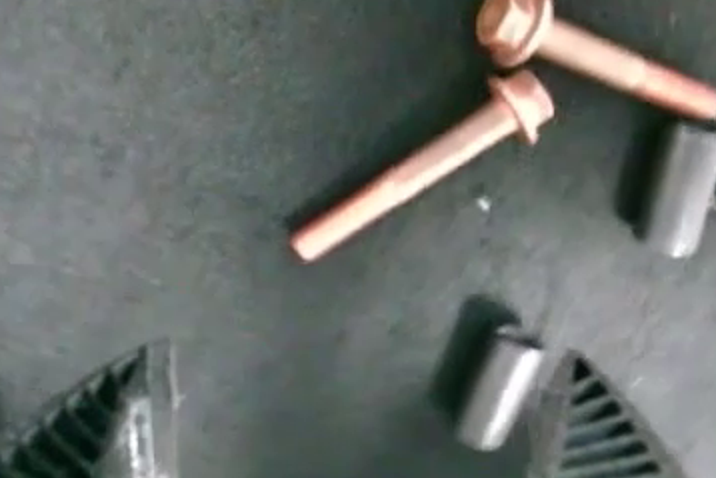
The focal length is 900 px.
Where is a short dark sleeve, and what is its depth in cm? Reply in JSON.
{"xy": [497, 389], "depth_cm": 25.2}
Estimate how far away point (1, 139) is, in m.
0.23
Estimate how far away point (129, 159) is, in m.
0.23
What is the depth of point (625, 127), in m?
0.23
